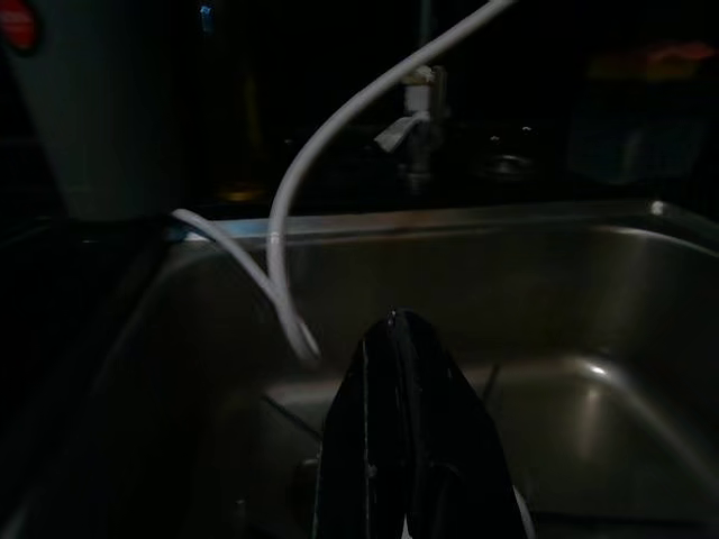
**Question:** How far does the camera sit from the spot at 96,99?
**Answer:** The spot at 96,99 lies at roughly 355 mm from the camera.

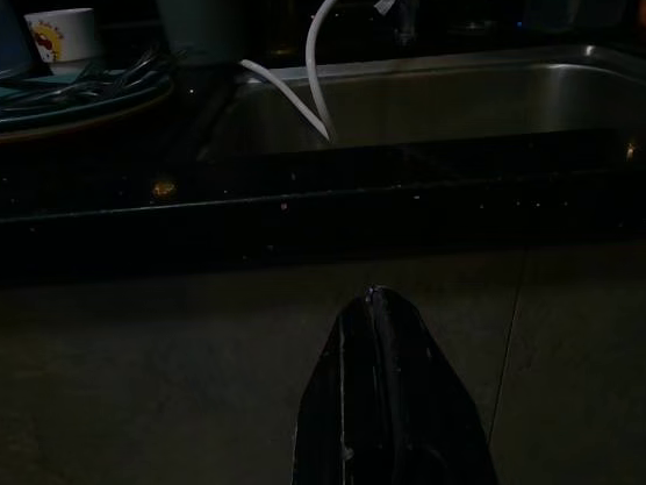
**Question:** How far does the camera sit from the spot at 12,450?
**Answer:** The spot at 12,450 lies at roughly 412 mm from the camera.

